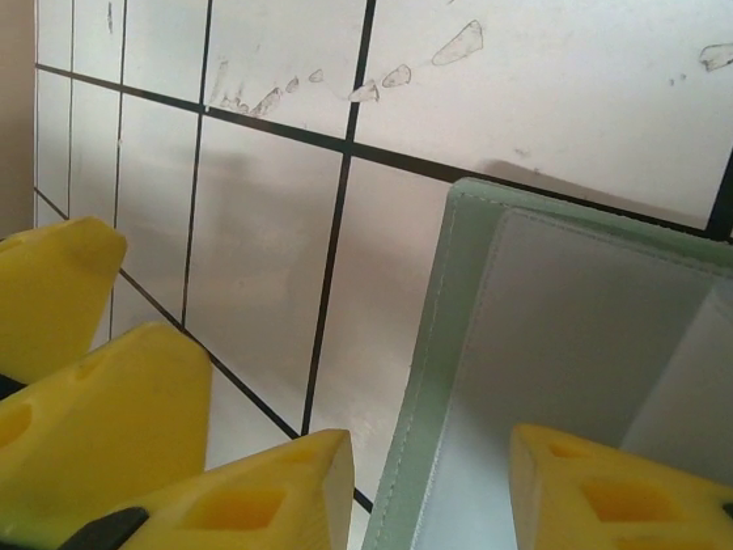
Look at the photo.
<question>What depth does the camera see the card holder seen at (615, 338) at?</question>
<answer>0.094 m</answer>
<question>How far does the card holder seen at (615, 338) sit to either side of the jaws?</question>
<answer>0.034 m to the right</answer>
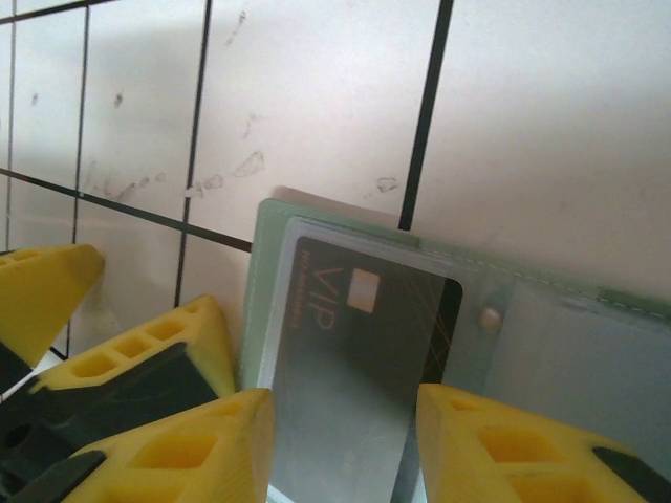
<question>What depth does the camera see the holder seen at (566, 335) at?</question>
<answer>0.096 m</answer>
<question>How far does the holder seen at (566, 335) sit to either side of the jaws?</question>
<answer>0.052 m to the right</answer>
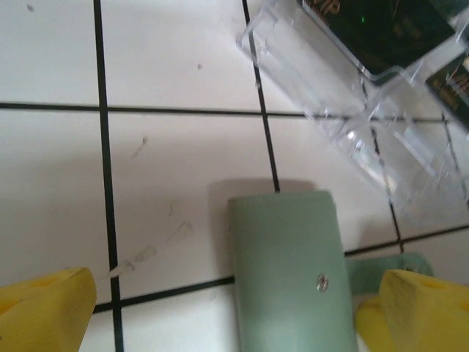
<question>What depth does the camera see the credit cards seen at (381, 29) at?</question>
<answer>0.182 m</answer>
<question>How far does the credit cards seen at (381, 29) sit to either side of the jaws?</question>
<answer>0.092 m to the right</answer>
